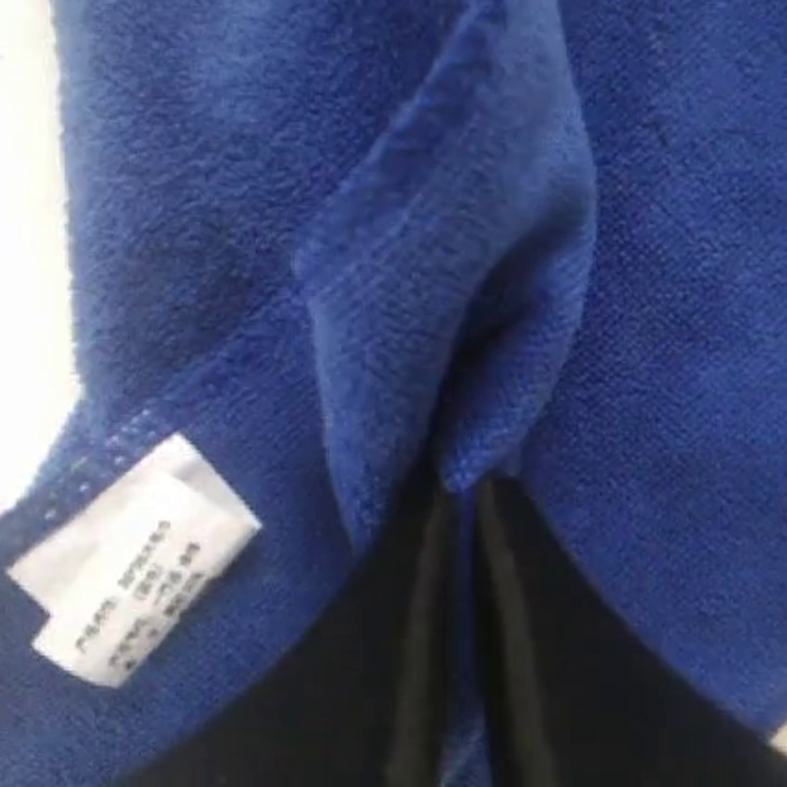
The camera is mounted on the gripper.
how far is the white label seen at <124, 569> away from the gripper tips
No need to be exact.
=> 5 cm
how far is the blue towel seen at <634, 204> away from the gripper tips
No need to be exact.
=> 5 cm
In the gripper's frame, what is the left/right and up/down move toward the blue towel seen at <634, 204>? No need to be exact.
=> right: 2 cm, up: 4 cm
